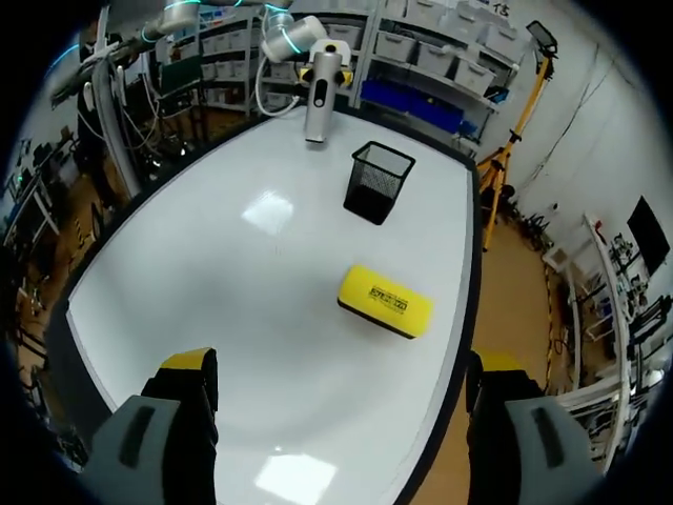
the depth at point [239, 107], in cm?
Looks like 211.8 centimetres.

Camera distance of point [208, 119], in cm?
I'd say 214.8 centimetres.

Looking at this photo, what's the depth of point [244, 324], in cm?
It's about 22.9 centimetres away.

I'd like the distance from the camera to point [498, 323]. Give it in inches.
About 45.5 inches.

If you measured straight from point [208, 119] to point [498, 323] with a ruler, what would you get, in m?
About 3.770 metres.

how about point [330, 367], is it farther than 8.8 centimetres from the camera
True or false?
true

